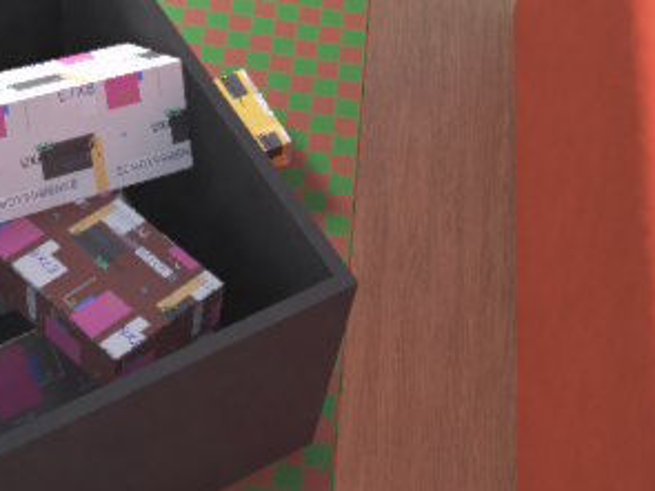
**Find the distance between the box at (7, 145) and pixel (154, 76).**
About 4.1 inches

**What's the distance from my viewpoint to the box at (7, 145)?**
About 30.1 inches

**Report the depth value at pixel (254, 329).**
About 28.6 inches

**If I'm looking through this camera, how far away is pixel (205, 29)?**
About 44.5 inches

